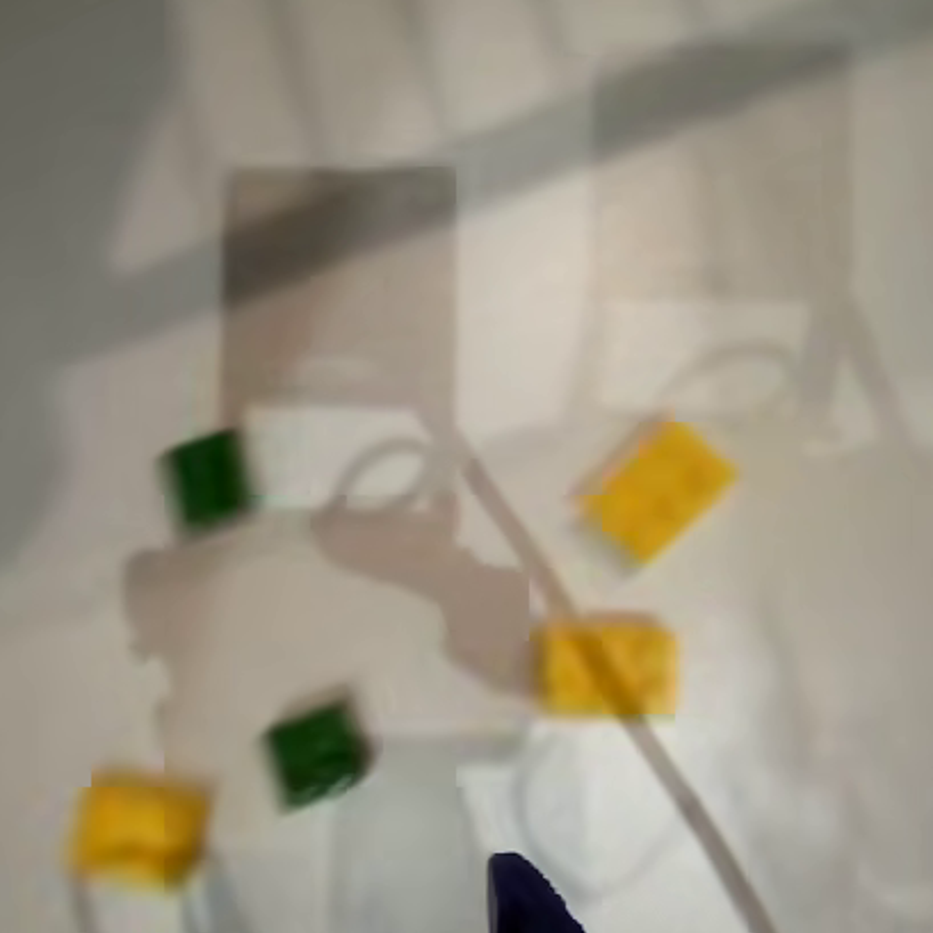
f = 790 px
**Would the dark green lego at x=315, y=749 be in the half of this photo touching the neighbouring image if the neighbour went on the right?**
No

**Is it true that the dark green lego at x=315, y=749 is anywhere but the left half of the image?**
No

